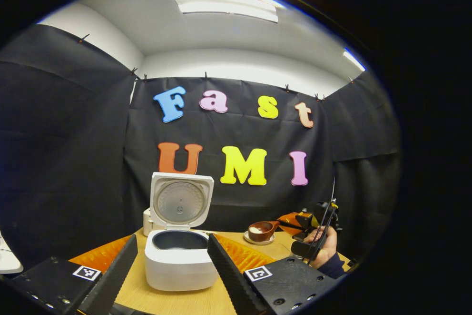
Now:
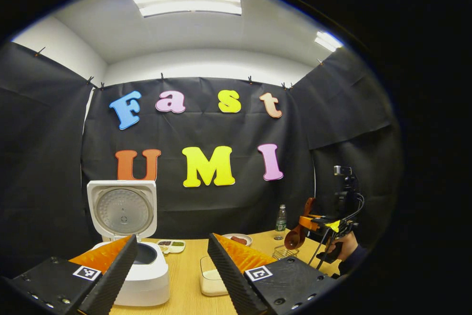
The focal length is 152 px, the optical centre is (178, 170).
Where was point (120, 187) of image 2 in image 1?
[183, 181]
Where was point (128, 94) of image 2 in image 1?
[172, 88]
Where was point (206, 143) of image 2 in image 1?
[244, 144]
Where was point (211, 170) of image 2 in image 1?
[246, 170]
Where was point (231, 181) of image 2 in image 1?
[263, 182]
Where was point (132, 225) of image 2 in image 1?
[186, 215]
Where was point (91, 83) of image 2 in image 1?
[134, 74]
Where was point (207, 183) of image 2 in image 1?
[241, 181]
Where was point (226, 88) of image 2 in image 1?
[266, 94]
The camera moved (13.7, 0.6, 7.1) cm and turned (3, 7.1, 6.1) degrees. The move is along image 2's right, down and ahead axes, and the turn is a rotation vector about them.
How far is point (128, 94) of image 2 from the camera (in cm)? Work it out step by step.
Same point in image 1: (172, 88)
Lens distortion: too large to triangulate
Depth ≈ 98.7 cm
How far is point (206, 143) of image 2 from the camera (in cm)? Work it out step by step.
Same point in image 1: (244, 144)
Lens distortion: too large to triangulate
Depth ≈ 94.1 cm
